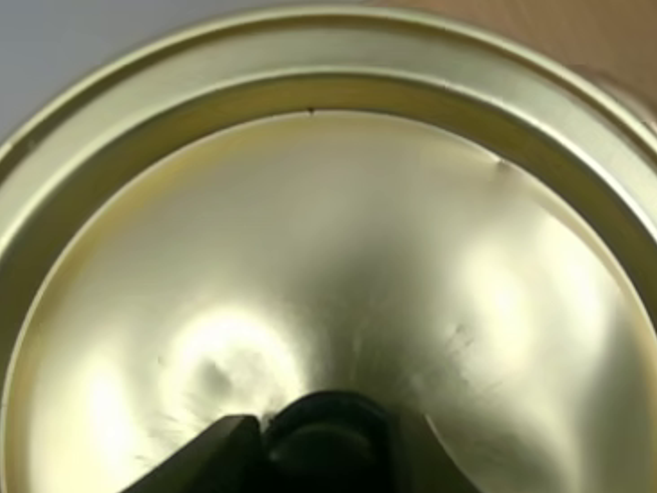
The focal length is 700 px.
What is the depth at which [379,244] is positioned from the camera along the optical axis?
0.507ft

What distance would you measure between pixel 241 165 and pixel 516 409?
0.266 ft

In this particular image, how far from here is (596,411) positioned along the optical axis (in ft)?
0.47

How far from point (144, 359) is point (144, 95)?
0.06 metres

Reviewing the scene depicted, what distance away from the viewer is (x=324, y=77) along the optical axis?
0.499ft

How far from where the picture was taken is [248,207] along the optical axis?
0.16 metres

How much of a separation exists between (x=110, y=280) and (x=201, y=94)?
0.05 m

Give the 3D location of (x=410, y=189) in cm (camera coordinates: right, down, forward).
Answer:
(1.8, -1.3, 15.5)

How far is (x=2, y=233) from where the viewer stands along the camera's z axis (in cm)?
15.6

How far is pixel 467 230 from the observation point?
15.2 centimetres

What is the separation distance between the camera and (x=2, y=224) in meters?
0.16

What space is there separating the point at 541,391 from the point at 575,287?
0.02 m

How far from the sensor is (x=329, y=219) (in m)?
0.16

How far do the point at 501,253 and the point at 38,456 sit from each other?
0.11 metres

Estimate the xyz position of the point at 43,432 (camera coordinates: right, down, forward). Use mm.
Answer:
(-63, 42, 161)

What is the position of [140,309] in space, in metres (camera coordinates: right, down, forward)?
(-0.041, 0.014, 0.161)

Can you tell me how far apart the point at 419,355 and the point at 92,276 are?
0.07 m

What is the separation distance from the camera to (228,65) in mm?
154
